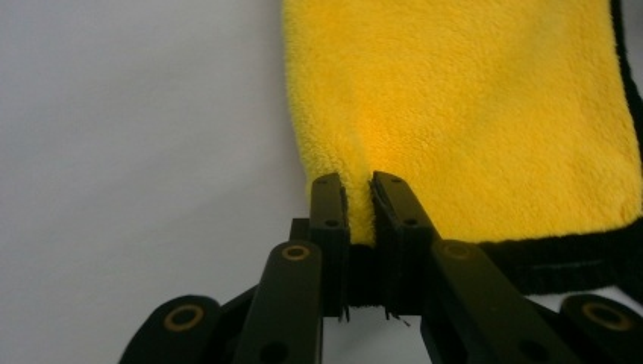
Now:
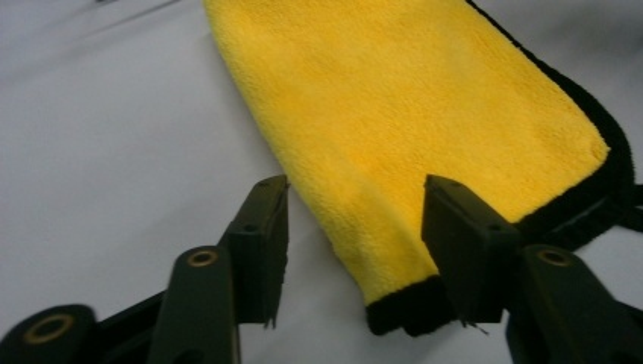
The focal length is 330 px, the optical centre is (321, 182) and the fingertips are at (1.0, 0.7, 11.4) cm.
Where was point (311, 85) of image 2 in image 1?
[360, 2]
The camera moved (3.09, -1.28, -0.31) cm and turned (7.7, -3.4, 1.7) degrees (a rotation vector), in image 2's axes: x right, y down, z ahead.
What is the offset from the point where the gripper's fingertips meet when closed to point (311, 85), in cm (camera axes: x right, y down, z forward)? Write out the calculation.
Same point in image 1: (360, 2)
Lens distortion: small
With the camera's turn undone = (360, 2) rotated by (-7.7, 3.4, -1.7) degrees = (373, 53)
Shift in x = 373 − 311 = 62 px
Pixels from centre = 373 − 321 = 52 px
Depth = (focal length × move right − pixels from centre × move ahead) ÷ shift = (330 × 3.09 − 52 × (-0.31)) ÷ 62 = (1019.7 − (-16.12)) ÷ 62 = 1035.82 ÷ 62 = 16.7 cm
Right of the camera = (x − centre x) × depth ÷ focal length = (311 − 321) × 16.7 ÷ 330 = -0.5 cm
Down from the camera = (y − centre y) × depth ÷ focal length = (85 − 182) × 16.7 ÷ 330 = -4.9 cm
From the fingertips = (right, down, depth) − fingertips = (-0.5, -4.9, 16.7) − (1.0, 0.7, 11.4) = (-1.5, -5.6, 5.3) cm
Would the fingertips close on that exact spot? no
